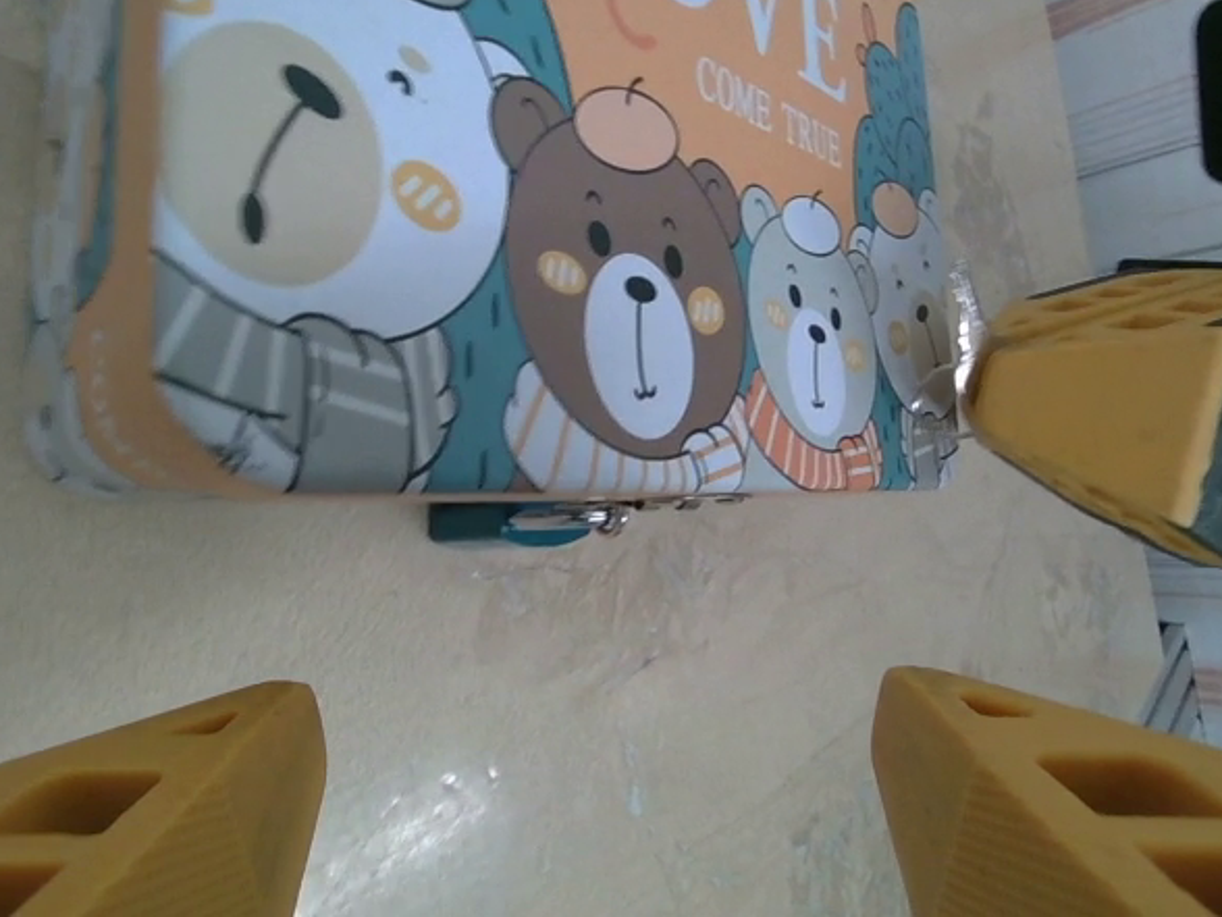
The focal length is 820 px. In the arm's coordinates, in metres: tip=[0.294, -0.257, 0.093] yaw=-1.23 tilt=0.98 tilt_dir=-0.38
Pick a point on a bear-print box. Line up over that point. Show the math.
Bear-print box: pixel (437, 208)
Going straight down, the gripper lands at: (294, 673)
Gap right in the picture: about -0.022 m, ignoring height (the point only appears right of the landing spot because of the viewpoint)
Gap up in the picture: about 0.058 m
Picture right, in the arm's axes = (cos(yaw), sin(yaw)) = (cos(-1.23), sin(-1.23)) = (0.334, -0.942)
Picture up, in the arm's axes = (-sin(yaw), cos(yaw)) = (0.942, 0.334)
Move = gap right * picture right + gap up * picture up = -0.022 * (0.334, -0.942) + 0.058 * (0.942, 0.334) = (0.047, 0.040) m
New position = tip + move = (0.294, -0.257) + (0.047, 0.040) = (0.341, -0.217) m
Length of the move = sqrt(0.047^2 + 0.040^2) = 0.062 m
Lined up to begin with (within 0.02 m)? 0.062 >= 0.02, so no
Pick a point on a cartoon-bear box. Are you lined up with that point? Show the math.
Cartoon-bear box: pixel (622, 229)
Going straight down, the gripper lands at: (294, 673)
Gap right in the picture: about 0.009 m
Gap up in the picture: about 0.066 m
Picture right, in the arm's axes = (cos(yaw), sin(yaw)) = (cos(-1.23), sin(-1.23)) = (0.334, -0.942)
Picture up, in the arm's axes = (-sin(yaw), cos(yaw)) = (0.942, 0.334)
Move = gap right * picture right + gap up * picture up = 0.009 * (0.334, -0.942) + 0.066 * (0.942, 0.334) = (0.065, 0.014) m
New position = tip + move = (0.294, -0.257) + (0.065, 0.014) = (0.359, -0.243) m
Length of the move = sqrt(0.065^2 + 0.014^2) = 0.066 m
Lined up (within 0.02 m)? 0.066 >= 0.02, so no
